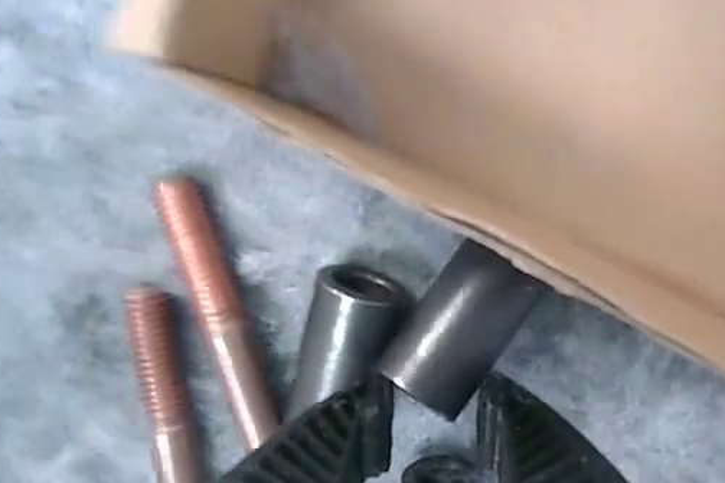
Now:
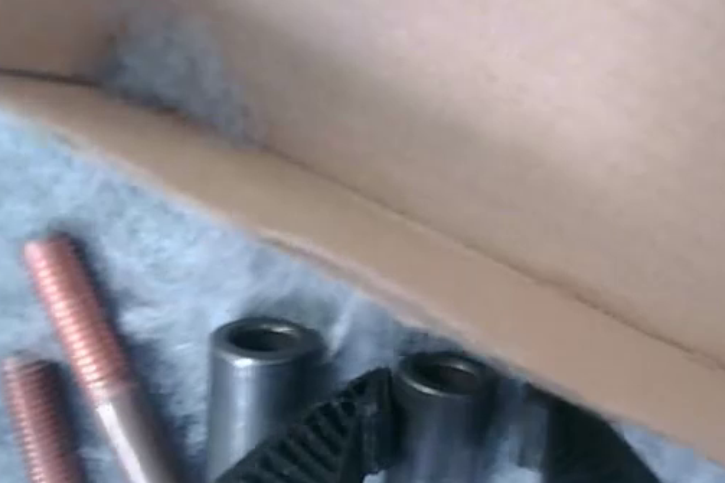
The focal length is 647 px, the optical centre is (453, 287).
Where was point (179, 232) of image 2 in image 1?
[296, 183]
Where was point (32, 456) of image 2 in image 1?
[149, 381]
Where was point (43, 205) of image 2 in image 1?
[177, 149]
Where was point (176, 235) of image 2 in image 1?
[294, 185]
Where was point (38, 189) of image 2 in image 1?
[172, 134]
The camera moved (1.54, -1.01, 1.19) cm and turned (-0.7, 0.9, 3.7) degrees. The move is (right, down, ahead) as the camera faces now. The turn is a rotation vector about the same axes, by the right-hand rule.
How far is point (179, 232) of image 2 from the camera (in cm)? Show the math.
Same point in image 1: (296, 183)
Lens distortion: small
Without the rotation = (296, 183) rotated by (0.7, -0.9, -3.7) degrees = (278, 185)
Parallax in x = 278 - 179 = 99 px
Pixels from centre = 278 - 453 = -175 px
Depth = (focal length × move right - pixels from centre × move ahead) / parallax = (647 × 1.54 - (-175) × 1.19) / 99 = (996.38 - (-208.25)) / 99 = 1204.63 / 99 = 12.2 cm
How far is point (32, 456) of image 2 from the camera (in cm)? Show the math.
Same point in image 1: (149, 381)
Lens distortion: small
Without the rotation = (149, 381) rotated by (0.7, -0.9, -3.7) degrees = (144, 393)
Parallax in x = 144 - 32 = 112 px
Pixels from centre = 144 - 453 = -309 px
Depth = (focal length × move right - pixels from centre × move ahead) / parallax = (647 × 1.54 - (-309) × 1.19) / 112 = (996.38 - (-367.71)) / 112 = 1364.09 / 112 = 12.2 cm
